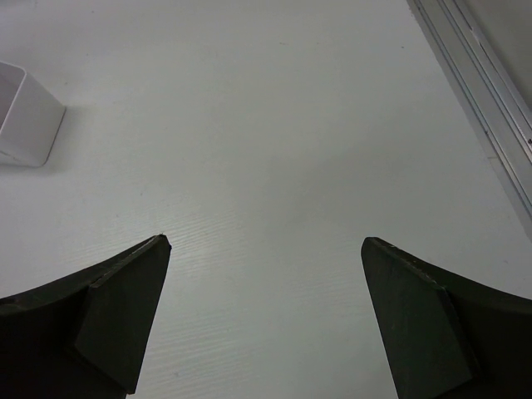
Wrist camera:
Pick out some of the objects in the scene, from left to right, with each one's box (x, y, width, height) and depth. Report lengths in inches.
- white plastic bin: [0, 62, 66, 104]; 14.9 in
- metal rail: [407, 0, 125, 238]; 14.7 in

